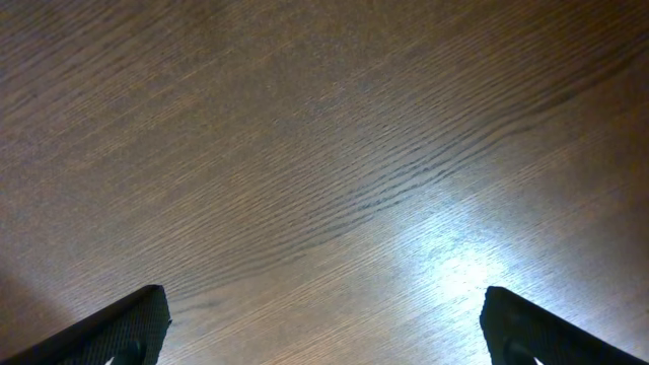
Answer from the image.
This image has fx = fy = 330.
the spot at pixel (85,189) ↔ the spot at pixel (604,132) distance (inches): 14.7
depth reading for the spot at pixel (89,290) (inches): 9.5
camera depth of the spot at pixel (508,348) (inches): 3.2
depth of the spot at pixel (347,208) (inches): 9.5
